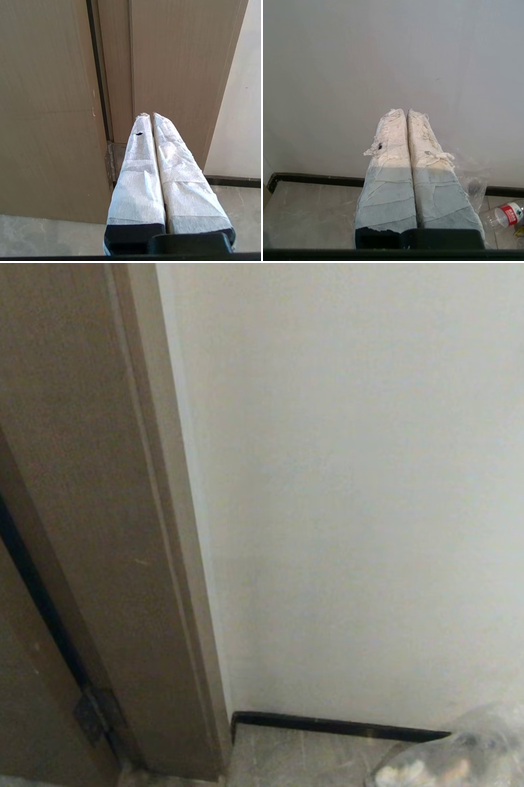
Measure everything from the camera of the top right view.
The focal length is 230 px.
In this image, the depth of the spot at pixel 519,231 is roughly 75 cm.
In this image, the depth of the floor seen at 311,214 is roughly 82 cm.
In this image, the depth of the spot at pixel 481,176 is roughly 77 cm.
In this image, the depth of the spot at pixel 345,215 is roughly 82 cm.
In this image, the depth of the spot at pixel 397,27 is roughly 48 cm.
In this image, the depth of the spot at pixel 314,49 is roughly 53 cm.
